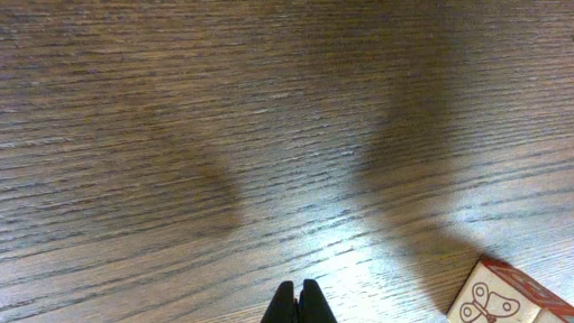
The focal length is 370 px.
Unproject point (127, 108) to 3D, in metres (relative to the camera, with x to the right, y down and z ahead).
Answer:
(-0.037, -0.012, 0.087)

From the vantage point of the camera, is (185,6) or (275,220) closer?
(185,6)

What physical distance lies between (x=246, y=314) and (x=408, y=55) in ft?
0.316

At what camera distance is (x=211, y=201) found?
3.99 inches

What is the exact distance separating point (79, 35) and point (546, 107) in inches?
5.95

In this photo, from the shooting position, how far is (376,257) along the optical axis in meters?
0.131

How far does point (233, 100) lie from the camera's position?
0.094m

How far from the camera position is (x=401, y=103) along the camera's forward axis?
11.1 centimetres

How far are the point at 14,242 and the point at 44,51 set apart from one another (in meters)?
0.046

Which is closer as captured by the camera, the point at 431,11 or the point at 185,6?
the point at 185,6

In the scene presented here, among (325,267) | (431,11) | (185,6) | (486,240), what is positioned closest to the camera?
(185,6)

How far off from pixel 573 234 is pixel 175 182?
187mm

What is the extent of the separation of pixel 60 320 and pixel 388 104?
0.110 metres

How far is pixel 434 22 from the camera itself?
105mm

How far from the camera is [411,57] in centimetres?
10.6

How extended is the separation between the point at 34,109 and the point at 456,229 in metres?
0.140

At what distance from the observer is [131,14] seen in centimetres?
8.0

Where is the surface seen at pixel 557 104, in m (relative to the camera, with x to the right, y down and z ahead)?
(0.103, -0.022, 0.134)

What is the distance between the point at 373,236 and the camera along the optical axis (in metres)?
0.126

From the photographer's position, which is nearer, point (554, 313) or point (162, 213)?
point (162, 213)

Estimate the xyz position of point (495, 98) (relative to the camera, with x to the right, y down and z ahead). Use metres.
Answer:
(0.072, -0.022, 0.123)

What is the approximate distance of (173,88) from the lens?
8.8 cm

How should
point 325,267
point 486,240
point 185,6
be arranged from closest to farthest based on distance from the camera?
point 185,6, point 325,267, point 486,240
